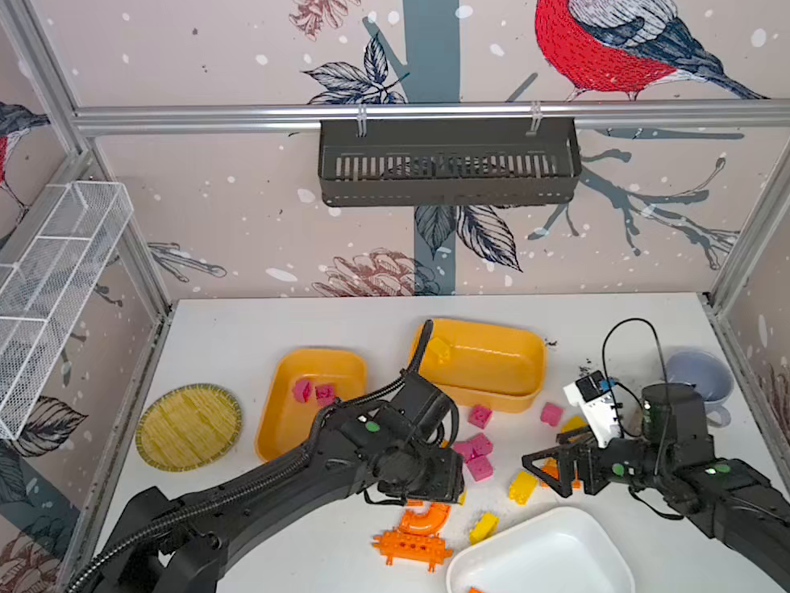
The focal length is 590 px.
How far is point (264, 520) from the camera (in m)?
0.63
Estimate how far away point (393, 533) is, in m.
0.90
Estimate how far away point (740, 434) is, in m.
1.04
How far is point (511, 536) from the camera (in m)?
0.85
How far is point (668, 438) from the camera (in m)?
0.66
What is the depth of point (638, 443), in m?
0.73
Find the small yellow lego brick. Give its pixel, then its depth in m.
(484, 528), 0.901 m
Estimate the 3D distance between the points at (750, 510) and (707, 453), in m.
0.11
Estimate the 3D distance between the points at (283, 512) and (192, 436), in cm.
58.2
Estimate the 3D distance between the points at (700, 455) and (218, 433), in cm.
75.9
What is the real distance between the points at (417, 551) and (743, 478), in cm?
46.2
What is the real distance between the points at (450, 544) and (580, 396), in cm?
32.0
